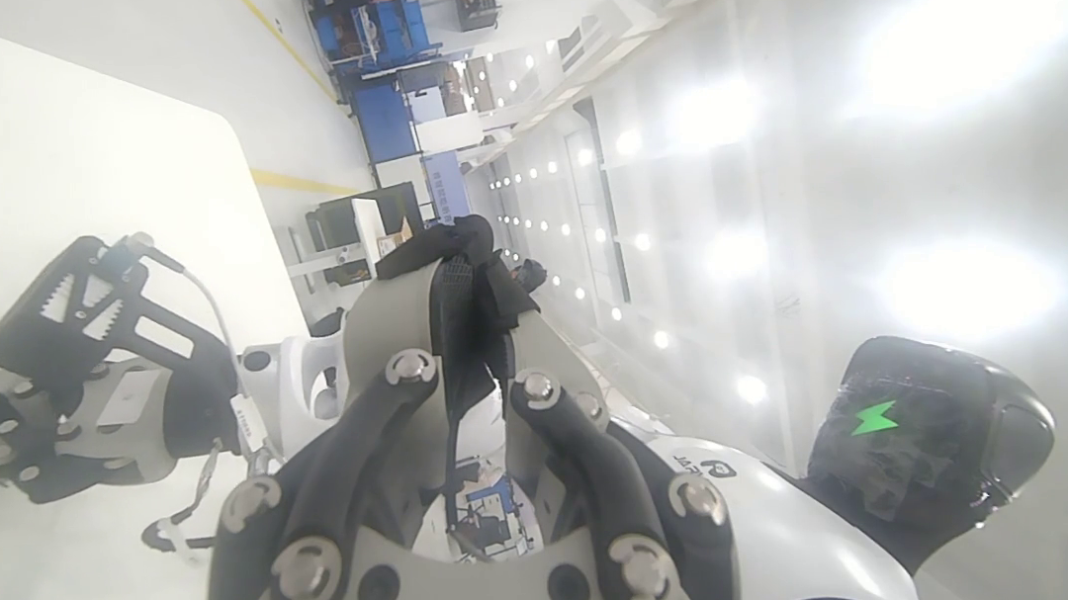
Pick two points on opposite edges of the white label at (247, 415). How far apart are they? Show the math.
True size ≈ 3.4 cm
Edge pixels: (239, 394), (260, 448)
Apparent size = √((260 − 239)² + (448 − 394)²) = 58 px
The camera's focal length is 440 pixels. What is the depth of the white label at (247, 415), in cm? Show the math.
Depth = focal length × true size ÷ apparent size = 440 × 3.4 ÷ 58 = 25.8 cm
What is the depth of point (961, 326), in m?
2.953
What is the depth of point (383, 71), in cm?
579.5
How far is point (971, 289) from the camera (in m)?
2.860
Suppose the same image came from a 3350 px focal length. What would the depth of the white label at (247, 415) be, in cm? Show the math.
Depth = focal length × true size ÷ apparent size = 3350 × 3.4 ÷ 58 = 196.4 cm
